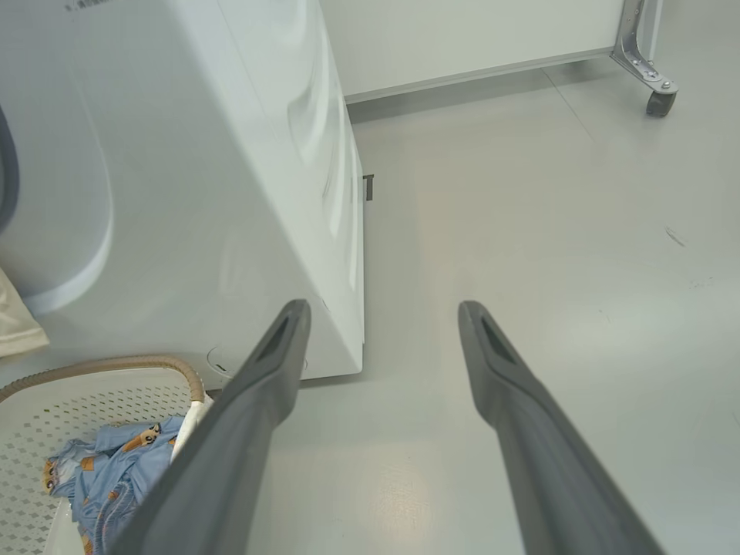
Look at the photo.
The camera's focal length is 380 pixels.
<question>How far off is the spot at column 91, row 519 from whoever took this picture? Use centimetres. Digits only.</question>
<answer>39.3</answer>
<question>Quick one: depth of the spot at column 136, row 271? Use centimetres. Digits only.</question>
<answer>28.7</answer>
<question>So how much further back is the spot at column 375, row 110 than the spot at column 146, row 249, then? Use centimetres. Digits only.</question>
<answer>62.9</answer>
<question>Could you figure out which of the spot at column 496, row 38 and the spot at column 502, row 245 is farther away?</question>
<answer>spot at column 496, row 38</answer>
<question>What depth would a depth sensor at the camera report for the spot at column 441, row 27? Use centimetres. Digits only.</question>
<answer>69.2</answer>
